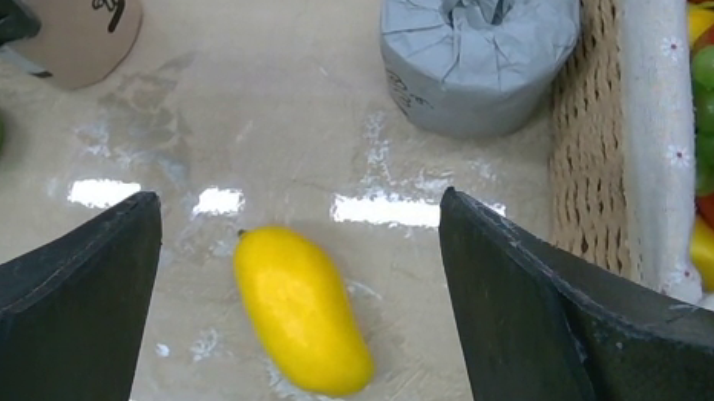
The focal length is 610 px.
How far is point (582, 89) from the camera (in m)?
0.361
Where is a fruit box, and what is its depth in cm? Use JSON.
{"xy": [622, 169], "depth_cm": 28.1}
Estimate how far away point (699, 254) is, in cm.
30.8
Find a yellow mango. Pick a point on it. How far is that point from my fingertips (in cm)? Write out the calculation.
Where the fingertips would meet: pixel (297, 204), depth ≈ 14.9 cm
Yellow mango: pixel (288, 282), depth ≈ 37.4 cm
Forward = object depth − fingertip depth = 37.4 − 14.9 = 22.5 cm
Right of the fingertips ≈ -0.8 cm
Down from the fingertips ≈ 7.6 cm
Distance = √(forward² + right² + down²) = √(22.5² + (-0.8)² + 7.6²) = 23.8 cm
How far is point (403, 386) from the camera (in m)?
0.397
